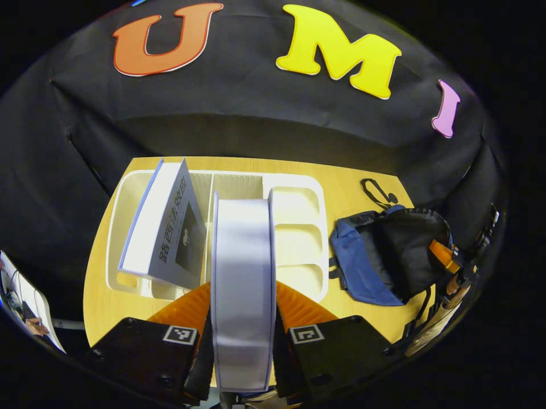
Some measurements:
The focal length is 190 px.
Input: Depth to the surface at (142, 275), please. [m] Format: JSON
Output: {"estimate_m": 0.112}
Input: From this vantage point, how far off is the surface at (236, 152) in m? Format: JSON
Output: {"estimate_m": 0.541}
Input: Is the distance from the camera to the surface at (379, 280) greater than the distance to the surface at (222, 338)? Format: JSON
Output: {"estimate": true}
